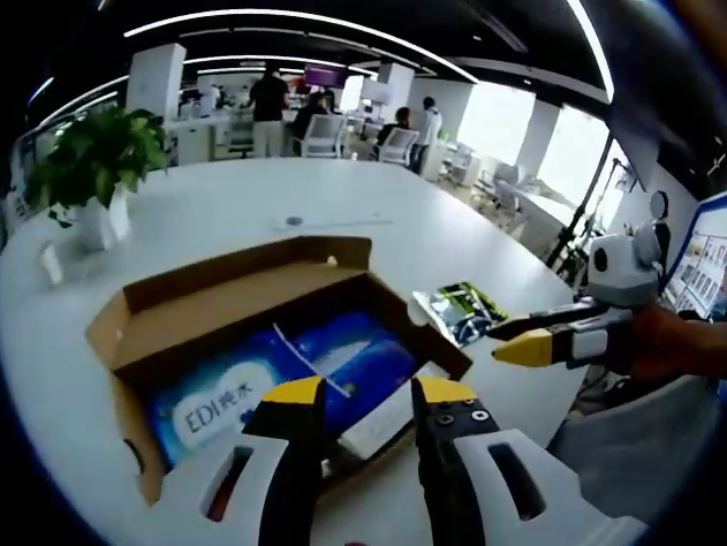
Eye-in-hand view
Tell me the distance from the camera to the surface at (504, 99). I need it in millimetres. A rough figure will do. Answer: Roughly 3616 millimeters
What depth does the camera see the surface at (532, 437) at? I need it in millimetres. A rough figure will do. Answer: Roughly 211 millimeters
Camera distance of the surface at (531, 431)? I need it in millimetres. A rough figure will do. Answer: Roughly 218 millimeters
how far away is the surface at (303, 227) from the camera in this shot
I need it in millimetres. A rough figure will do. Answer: Roughly 497 millimeters
